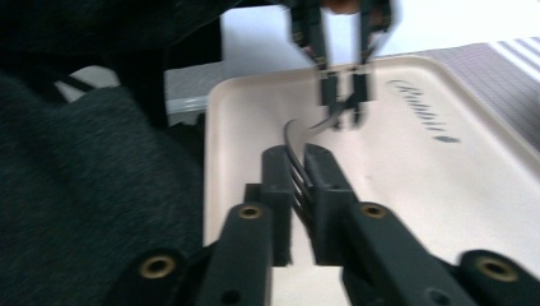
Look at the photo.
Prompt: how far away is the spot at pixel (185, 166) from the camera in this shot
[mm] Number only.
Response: 257

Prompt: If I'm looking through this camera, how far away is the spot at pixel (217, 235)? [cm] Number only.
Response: 20.6

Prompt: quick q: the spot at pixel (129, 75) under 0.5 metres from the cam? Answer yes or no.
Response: yes

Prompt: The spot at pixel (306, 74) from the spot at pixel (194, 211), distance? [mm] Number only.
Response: 201

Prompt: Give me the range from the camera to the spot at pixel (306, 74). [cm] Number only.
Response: 32.4

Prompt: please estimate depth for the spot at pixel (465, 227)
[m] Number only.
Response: 0.197

